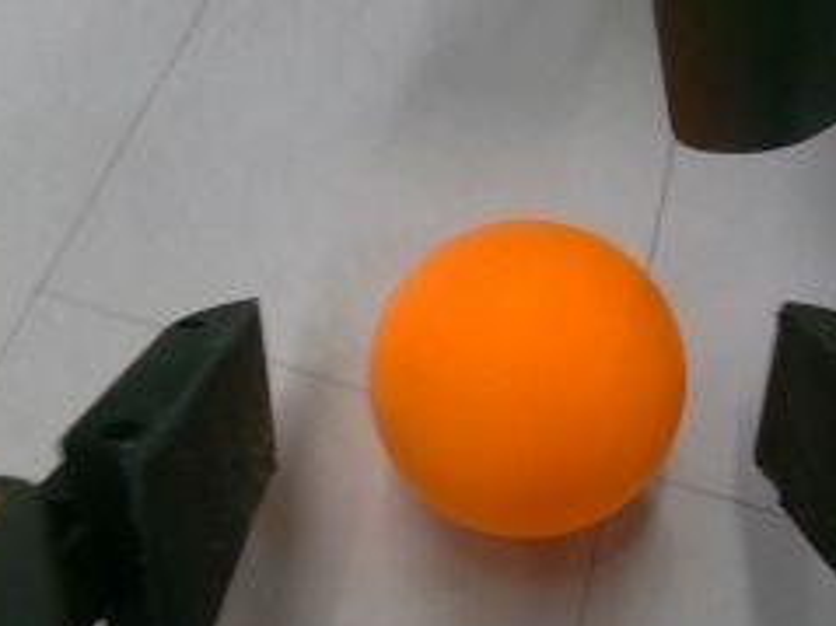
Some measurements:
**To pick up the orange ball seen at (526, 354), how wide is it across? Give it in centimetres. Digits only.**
4

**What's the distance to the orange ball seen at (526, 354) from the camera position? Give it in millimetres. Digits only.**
82

